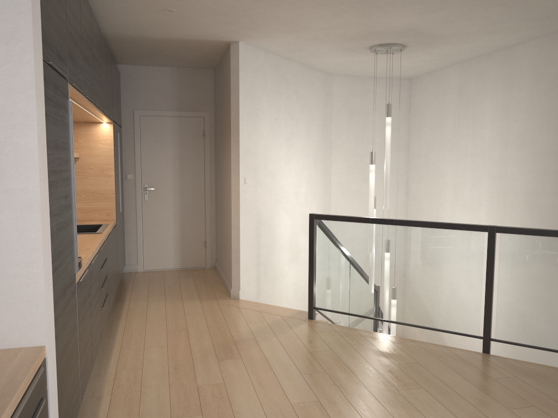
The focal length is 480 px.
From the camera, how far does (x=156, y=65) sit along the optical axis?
6.18 m

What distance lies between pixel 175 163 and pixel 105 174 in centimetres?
145

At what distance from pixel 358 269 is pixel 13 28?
10.6 feet

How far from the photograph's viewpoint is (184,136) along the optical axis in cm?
644

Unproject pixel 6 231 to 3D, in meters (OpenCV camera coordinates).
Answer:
(-1.05, 0.09, 1.86)

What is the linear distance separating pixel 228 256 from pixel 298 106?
82.3 inches

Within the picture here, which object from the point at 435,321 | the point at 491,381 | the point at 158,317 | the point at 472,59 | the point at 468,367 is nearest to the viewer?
the point at 491,381

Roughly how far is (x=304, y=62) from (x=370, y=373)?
3.95 metres

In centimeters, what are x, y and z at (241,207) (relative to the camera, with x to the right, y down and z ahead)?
(-40, -2, 512)

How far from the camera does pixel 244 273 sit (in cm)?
524

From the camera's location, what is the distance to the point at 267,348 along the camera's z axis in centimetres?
385

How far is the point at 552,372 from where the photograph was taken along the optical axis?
11.2ft

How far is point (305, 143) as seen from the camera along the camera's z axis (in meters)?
6.28

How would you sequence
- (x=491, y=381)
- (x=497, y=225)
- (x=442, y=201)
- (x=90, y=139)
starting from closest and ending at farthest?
(x=491, y=381)
(x=90, y=139)
(x=497, y=225)
(x=442, y=201)

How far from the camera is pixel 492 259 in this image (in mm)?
3677

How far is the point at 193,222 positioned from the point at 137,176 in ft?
3.14

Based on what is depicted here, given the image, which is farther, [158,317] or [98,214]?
[98,214]

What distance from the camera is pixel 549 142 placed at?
4642 mm

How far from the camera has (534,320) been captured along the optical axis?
11.8ft

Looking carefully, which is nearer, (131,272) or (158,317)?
(158,317)

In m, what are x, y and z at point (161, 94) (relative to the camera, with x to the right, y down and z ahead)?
(-1.54, -1.50, 6.32)

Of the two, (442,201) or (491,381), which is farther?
(442,201)

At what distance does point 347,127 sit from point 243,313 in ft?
11.3
